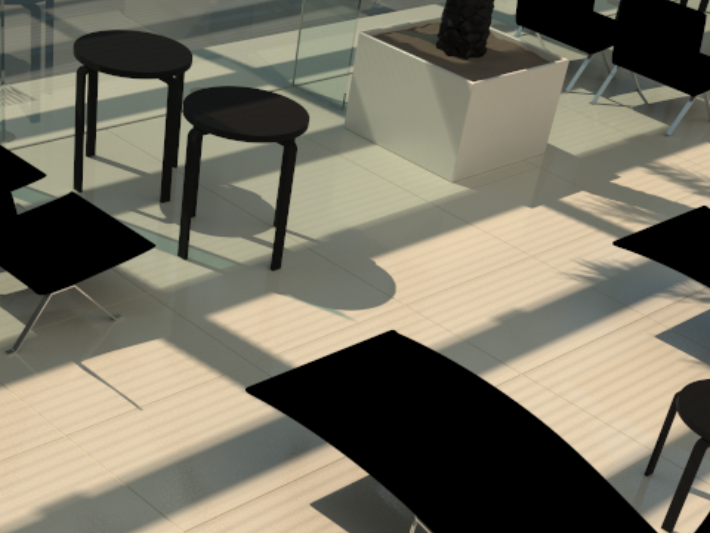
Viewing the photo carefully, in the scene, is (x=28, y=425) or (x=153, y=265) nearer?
(x=28, y=425)

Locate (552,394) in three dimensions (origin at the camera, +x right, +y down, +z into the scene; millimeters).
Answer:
(992, 645, 6610)

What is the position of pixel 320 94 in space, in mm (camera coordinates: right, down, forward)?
(-264, -1191, 9736)

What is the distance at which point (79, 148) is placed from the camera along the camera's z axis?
304 inches

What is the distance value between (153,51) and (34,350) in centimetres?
228

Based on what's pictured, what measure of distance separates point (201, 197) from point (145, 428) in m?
2.51

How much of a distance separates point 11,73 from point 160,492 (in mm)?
3569

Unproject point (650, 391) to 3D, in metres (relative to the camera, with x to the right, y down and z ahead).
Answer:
(1.51, 0.65, 6.79)

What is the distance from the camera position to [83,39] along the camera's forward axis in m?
7.81

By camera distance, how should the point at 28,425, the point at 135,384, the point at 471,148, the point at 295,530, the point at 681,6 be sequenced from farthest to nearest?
the point at 681,6
the point at 471,148
the point at 135,384
the point at 28,425
the point at 295,530

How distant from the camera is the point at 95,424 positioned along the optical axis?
5.76 meters

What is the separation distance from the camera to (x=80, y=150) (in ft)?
25.3

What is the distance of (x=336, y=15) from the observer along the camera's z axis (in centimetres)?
946

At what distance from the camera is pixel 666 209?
8931 millimetres

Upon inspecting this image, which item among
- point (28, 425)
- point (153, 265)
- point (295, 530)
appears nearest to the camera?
point (295, 530)

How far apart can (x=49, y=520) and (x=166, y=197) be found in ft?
10.3

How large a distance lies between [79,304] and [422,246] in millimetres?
2194

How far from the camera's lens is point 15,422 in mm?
5669

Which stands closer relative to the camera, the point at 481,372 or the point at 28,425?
the point at 28,425

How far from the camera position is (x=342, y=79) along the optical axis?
956cm

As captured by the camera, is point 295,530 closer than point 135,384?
Yes

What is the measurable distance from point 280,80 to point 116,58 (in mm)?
2325

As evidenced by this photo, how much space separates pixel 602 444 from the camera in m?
6.27
